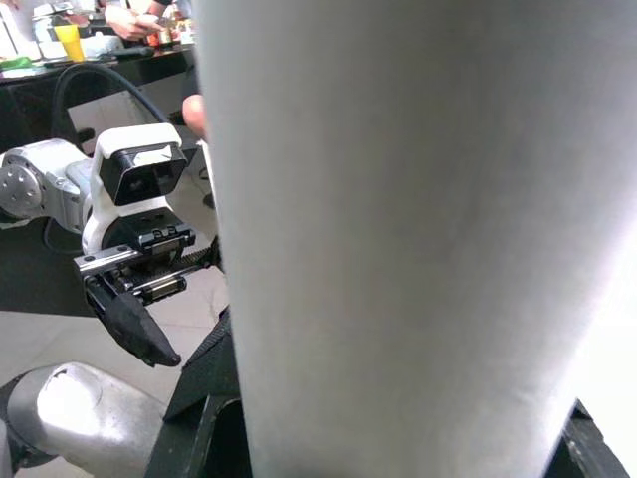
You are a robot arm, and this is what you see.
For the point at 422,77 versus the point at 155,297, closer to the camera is the point at 422,77.
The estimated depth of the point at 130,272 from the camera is 23.9 cm.
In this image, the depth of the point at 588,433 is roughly 6.2 cm.
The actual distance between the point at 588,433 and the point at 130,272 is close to 23.5 cm.
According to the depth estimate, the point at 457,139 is 4.2 cm from the camera.
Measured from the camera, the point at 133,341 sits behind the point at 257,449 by 16.0 cm.
